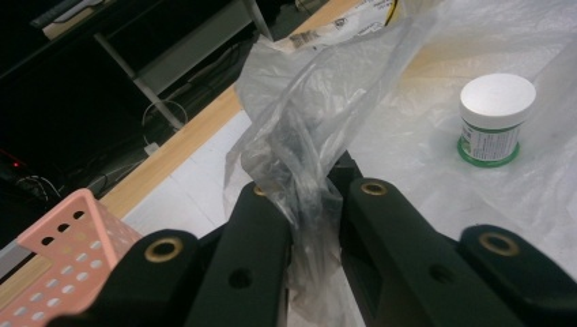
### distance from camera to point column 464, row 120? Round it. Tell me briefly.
Point column 464, row 120 sits about 8 inches away.

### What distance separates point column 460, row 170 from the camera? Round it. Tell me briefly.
Roughly 9 inches.

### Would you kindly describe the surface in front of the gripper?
It is a light-coloured tabletop with a wooden edge, partly covered by clear plastic sheeting.

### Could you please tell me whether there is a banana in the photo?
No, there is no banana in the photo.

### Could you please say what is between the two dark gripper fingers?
A piece of crumpled clear plastic

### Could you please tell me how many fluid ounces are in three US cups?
There are 24 US fluid ounces in three US cups.

